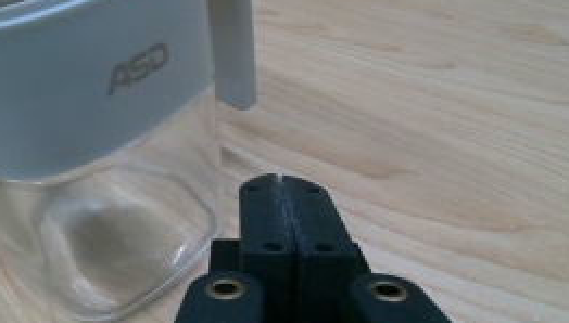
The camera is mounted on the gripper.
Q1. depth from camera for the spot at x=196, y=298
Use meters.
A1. 0.069m.

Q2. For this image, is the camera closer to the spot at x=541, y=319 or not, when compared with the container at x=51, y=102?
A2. No.

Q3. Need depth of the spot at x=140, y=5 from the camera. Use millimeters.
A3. 100mm.

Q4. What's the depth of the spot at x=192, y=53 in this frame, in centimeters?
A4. 12.1cm.

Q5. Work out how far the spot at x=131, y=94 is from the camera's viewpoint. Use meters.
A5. 0.108m.

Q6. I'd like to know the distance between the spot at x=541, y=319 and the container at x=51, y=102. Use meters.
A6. 0.161m.

